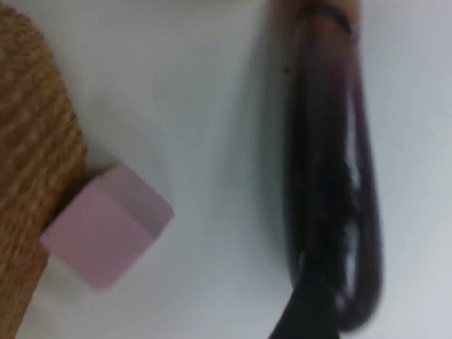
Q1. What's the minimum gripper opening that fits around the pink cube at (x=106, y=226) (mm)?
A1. Roughly 48 mm

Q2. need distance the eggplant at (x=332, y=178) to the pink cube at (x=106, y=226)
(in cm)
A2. Roughly 9.2 cm

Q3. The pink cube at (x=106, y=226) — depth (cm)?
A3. Roughly 16.9 cm

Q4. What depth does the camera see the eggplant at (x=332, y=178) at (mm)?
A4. Roughly 168 mm

